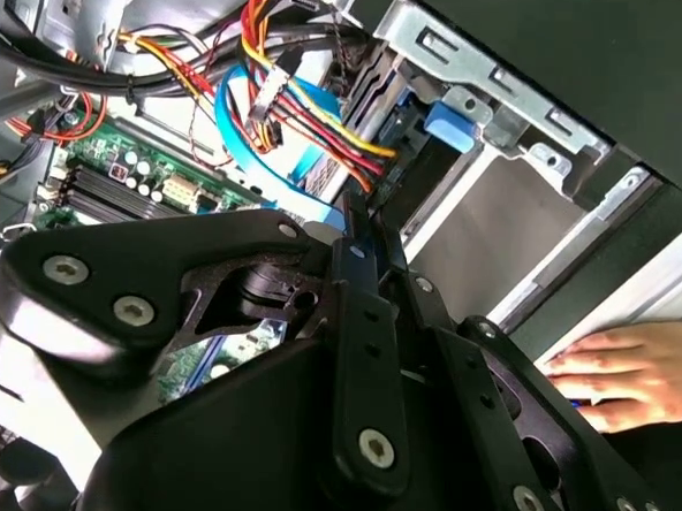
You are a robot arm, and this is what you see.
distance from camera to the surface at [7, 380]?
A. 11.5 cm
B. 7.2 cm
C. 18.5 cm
B
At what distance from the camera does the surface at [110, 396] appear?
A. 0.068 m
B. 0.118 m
A
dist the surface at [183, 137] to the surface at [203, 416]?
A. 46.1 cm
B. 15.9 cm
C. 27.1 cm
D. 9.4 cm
C
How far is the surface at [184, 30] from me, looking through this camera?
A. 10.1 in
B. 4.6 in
A
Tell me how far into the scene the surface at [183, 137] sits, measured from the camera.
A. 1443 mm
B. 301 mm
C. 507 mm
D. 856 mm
B
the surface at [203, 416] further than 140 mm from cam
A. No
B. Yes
A
